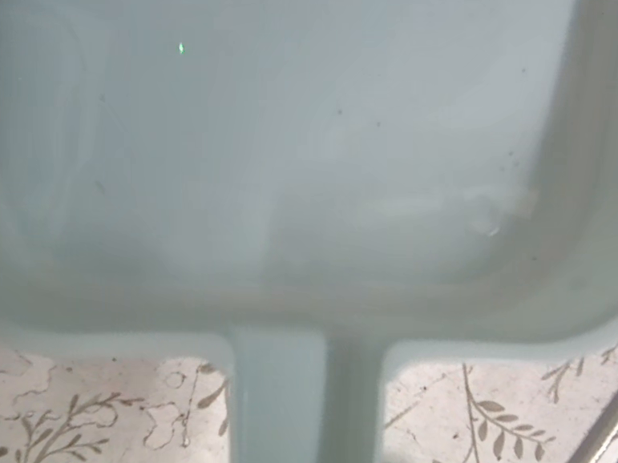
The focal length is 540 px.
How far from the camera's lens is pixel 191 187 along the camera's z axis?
10.4 cm

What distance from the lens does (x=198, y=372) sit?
0.456 feet

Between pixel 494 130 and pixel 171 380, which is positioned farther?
pixel 171 380

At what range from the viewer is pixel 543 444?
0.533 feet

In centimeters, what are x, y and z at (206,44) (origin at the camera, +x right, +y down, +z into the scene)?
(-2.0, -3.2, 10.5)

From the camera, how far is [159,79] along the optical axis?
0.104 meters

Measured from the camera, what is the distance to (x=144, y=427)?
0.463 ft

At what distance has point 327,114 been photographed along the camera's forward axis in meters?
0.107

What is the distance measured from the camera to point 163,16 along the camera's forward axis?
0.103 meters

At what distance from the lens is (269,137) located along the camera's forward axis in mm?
107

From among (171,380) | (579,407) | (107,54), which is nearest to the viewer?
(107,54)

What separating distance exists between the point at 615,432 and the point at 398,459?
69 millimetres

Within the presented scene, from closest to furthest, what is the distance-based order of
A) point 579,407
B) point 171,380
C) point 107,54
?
point 107,54
point 171,380
point 579,407

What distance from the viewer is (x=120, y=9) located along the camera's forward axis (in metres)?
0.102

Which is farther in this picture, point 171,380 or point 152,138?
point 171,380

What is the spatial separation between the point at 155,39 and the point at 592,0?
82mm

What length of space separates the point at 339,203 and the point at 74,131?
50 mm

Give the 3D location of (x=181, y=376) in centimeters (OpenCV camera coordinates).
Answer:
(-3.4, 3.6, 13.9)

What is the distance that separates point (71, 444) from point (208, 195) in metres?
0.084

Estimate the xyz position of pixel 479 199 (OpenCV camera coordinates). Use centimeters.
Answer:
(3.4, -0.5, 11.0)

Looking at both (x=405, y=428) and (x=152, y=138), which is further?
(x=405, y=428)

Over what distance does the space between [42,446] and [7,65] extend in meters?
0.094
